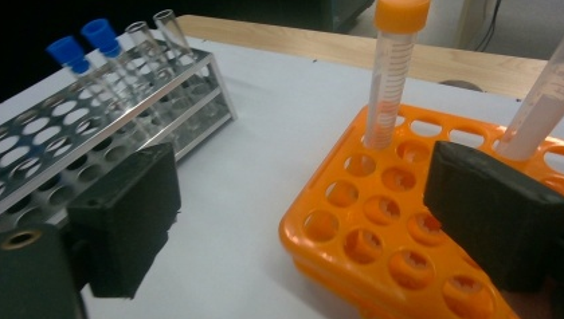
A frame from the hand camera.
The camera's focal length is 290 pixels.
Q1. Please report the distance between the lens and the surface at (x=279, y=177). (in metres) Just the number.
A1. 0.238

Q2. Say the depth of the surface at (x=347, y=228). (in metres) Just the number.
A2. 0.145

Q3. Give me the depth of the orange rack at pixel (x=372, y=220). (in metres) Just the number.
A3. 0.146

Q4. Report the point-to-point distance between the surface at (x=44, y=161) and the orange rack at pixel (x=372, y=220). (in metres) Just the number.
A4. 0.207

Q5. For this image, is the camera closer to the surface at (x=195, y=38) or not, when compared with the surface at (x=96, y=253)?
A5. no

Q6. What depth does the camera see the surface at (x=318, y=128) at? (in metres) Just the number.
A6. 0.267

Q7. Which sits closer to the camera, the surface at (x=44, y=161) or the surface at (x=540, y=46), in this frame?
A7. surface at (x=44, y=161)

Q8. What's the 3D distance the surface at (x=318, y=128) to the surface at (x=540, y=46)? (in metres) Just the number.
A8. 1.667

